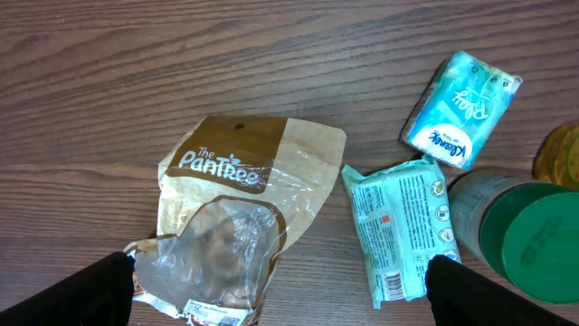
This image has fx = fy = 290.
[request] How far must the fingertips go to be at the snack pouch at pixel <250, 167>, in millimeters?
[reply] Approx. 111 mm.
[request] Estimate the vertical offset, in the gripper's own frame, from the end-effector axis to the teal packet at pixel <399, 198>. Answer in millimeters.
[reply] 46 mm down.
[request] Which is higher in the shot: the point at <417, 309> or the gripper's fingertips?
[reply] The gripper's fingertips.
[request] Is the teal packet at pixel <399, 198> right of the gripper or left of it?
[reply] Right.
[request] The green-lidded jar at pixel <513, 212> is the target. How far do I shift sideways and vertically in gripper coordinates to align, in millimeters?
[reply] 129 mm right, 24 mm down.
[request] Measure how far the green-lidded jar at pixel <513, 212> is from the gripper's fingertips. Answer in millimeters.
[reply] Approx. 147 mm.
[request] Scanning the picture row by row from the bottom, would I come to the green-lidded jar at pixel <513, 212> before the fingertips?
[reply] No.
